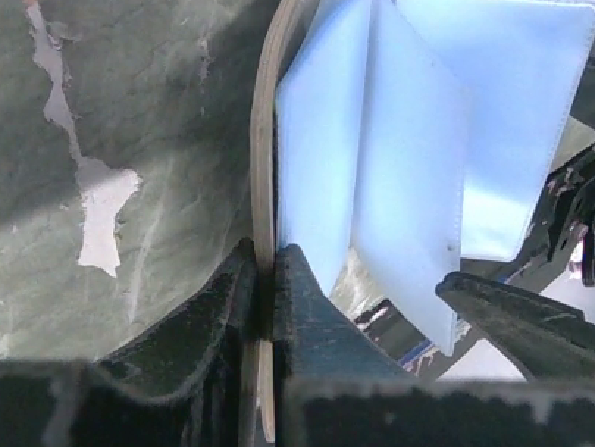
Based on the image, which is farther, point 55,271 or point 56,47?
point 55,271

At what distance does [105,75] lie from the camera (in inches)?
5.41

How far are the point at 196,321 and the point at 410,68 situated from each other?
0.099 m

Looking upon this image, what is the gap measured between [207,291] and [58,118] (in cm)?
5.6

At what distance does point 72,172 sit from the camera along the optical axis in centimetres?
14.6

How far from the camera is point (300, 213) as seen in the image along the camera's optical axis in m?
0.151

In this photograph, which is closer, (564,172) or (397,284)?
(397,284)

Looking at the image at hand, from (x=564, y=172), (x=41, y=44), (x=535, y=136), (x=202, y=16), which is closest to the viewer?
(x=41, y=44)

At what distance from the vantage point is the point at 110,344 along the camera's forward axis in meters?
0.189

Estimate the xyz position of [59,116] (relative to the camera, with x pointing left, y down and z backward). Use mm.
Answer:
(52, -23, -136)

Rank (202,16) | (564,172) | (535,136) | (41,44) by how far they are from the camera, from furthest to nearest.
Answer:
(564,172) > (535,136) > (202,16) > (41,44)

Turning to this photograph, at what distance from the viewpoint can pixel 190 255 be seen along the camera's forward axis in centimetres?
19.0

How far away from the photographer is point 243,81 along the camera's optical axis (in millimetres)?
166

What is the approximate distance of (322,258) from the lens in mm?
181

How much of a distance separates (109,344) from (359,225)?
84 millimetres

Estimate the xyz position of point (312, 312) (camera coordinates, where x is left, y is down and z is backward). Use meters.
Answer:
(-0.002, 0.014, -0.100)

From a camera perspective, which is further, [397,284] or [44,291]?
[397,284]

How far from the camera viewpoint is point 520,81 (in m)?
0.166

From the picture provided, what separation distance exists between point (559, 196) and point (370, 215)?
0.238 metres

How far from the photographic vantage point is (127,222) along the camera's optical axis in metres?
0.166

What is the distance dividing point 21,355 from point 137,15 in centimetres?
9.3

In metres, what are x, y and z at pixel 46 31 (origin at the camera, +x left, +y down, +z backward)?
(0.050, -0.038, -0.123)

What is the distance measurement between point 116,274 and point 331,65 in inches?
3.18
